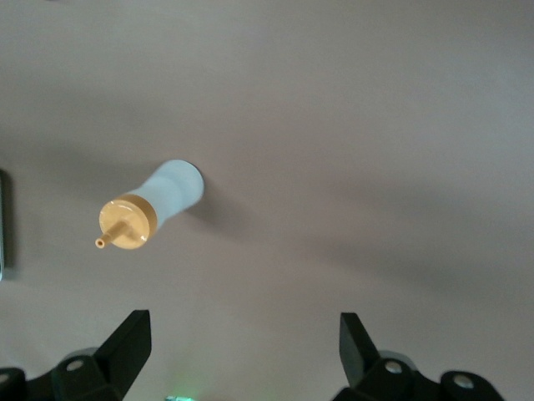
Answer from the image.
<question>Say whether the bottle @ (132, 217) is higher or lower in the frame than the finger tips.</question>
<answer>Higher.</answer>
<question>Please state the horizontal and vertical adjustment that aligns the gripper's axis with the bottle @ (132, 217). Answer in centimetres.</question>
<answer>12.2 centimetres left and 2.6 centimetres up.</answer>
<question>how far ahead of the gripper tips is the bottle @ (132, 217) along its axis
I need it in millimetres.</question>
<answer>157 millimetres.</answer>
